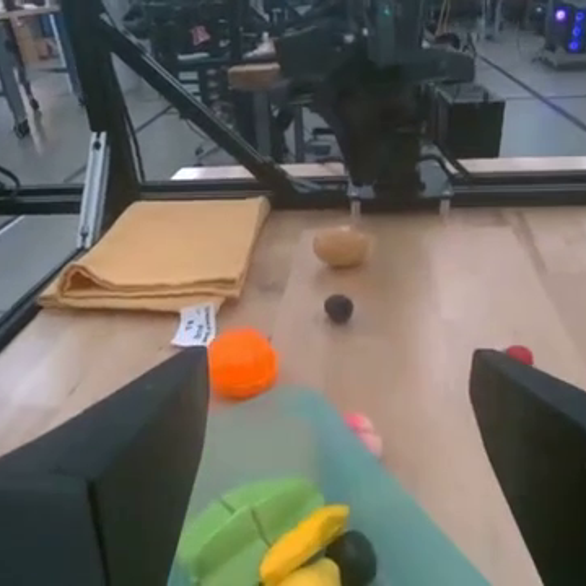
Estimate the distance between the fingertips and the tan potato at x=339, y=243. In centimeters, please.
Around 41.2 cm to the tan potato at x=339, y=243.

